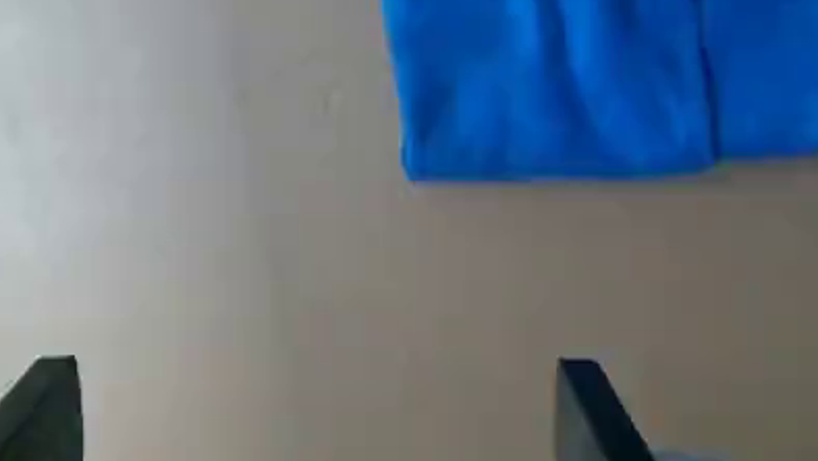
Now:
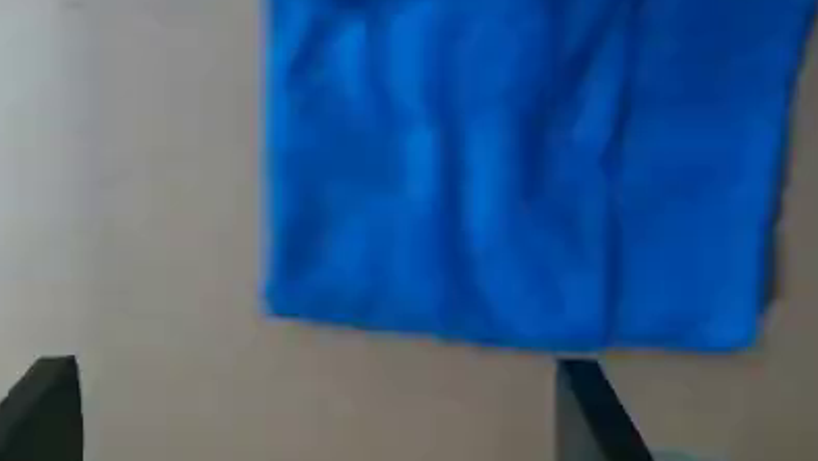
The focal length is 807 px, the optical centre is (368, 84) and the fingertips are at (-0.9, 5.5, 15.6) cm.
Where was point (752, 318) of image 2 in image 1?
out of view
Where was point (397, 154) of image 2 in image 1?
[503, 19]
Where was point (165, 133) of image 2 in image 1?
[303, 33]
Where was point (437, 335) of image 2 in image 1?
[563, 176]
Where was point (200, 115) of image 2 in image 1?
[329, 12]
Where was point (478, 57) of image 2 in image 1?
out of view
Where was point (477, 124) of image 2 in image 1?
out of view
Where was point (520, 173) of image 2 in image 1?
[615, 19]
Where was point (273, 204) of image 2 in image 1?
[400, 81]
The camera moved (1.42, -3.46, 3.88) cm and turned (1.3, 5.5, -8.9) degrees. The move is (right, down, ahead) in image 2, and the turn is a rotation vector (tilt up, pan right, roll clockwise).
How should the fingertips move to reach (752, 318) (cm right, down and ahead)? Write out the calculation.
Match in image 1: out of view, so can't triangulate
Depth by eye ≈ 26.9 cm
Right of the camera = (x - centre x) × depth / focal length = (752 - 368) × 26.9 / 807 = 12.8 cm
Down from the camera = (y - centre y) × depth / focal length = (318 - 84) × 26.9 / 807 = 7.8 cm
Offset = (right, down, depth) - fingertips = (12.8, 7.8, 26.9) - (-0.9, 5.5, 15.6) = (13.7, 2.3, 11.3) cm
If I closed now, would that point be between the fingertips? no
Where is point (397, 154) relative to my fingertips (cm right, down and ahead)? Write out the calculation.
Match in image 1: (503, 19)
Lens distortion: small
Corrected for the turn = (503, 19) rotated by (-1.3, -5.5, 8.9) degrees = (431, 53)
Parallax in y = 53 - 154 = -101 px
Pixels from centre = 53 - 84 = -31 px
Depth = (focal length × move down - pixels from centre × move ahead) / parallax = (807 × (-3.46) - (-31) × 3.88) / (-101) = (-2792.22 - (-120.28)) / (-101) = -2671.94 / (-101) = 26.5 cm
Right of the camera = (x - centre x) × depth / focal length = (397 - 368) × 26.5 / 807 = 1.0 cm
Down from the camera = (y - centre y) × depth / focal length = (154 - 84) × 26.5 / 807 = 2.3 cm
Offset = (right, down, depth) - fingertips = (1.0, 2.3, 26.5) - (-0.9, 5.5, 15.6) = (1.9, -3.2, 10.9) cm
If I closed now, would that point be between the fingertips? no
